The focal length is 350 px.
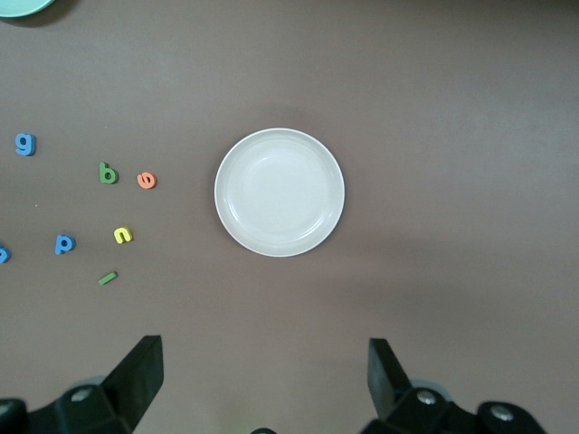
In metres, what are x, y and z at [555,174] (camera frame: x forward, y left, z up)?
(0.554, -0.420, 0.071)

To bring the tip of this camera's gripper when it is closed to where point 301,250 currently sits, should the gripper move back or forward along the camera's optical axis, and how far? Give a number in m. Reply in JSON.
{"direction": "forward", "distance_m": 0.393}

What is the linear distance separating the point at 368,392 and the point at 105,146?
61.2 cm

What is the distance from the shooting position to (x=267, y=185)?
1.810ft

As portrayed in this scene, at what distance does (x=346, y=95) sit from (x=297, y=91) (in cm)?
7.6

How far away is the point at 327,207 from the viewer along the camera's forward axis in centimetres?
55.1

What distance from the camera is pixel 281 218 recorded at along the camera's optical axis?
0.562 metres

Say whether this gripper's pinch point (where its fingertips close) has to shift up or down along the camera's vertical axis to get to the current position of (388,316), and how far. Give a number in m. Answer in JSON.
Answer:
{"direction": "down", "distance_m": 0.108}

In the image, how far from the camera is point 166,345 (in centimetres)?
61.3

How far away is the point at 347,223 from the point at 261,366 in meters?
0.297

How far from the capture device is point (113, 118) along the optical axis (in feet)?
1.752

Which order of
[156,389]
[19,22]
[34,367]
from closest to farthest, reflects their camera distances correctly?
[156,389] → [19,22] → [34,367]

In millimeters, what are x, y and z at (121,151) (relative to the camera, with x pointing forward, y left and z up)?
(544, 266, 105)

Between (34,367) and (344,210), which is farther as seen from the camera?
(34,367)

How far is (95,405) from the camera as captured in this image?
0.333 ft

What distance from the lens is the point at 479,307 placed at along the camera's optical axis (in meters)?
0.597

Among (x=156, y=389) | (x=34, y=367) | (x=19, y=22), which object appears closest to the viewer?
(x=156, y=389)

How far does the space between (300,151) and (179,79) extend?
8.34 inches

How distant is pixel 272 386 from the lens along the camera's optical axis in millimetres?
628

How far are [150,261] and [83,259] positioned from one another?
0.112 metres

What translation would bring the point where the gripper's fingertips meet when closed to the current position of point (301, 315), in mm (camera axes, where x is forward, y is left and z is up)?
(436, -28, -106)

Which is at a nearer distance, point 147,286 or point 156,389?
point 156,389

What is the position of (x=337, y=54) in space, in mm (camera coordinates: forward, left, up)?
(518, -68, 244)

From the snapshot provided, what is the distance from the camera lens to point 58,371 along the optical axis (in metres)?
0.622

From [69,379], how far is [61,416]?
66.9cm

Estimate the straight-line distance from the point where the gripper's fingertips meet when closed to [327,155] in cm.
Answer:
39.7

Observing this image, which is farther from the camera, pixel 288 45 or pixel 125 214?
pixel 125 214
